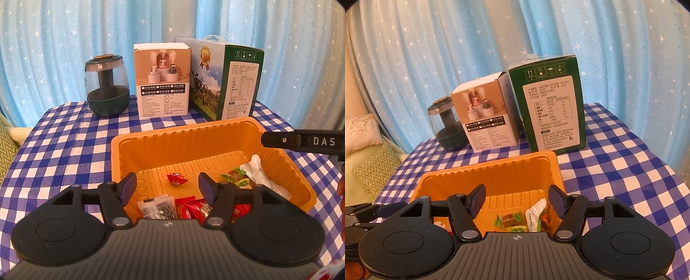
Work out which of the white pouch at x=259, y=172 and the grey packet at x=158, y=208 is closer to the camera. The grey packet is in front.
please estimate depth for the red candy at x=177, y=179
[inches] 9.9 inches, roughly.
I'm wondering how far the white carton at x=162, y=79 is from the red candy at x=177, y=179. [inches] The distance is about 9.4 inches.
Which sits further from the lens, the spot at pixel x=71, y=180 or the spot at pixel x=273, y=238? The spot at pixel x=71, y=180, by depth.
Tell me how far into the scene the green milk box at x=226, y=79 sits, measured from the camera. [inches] Estimated at 12.5 inches.
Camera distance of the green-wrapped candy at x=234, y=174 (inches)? 10.2 inches from the camera.
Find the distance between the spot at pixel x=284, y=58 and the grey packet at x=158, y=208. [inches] Best guess: 32.8 inches.
